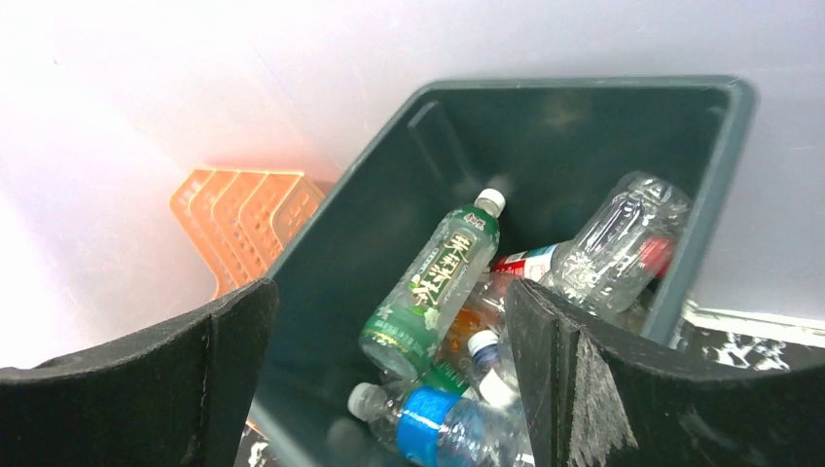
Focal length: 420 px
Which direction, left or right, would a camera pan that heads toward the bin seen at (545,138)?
right
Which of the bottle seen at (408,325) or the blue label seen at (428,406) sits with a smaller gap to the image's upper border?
the bottle
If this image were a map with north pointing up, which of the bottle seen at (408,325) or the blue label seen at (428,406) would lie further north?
the bottle
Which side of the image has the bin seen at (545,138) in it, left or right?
right
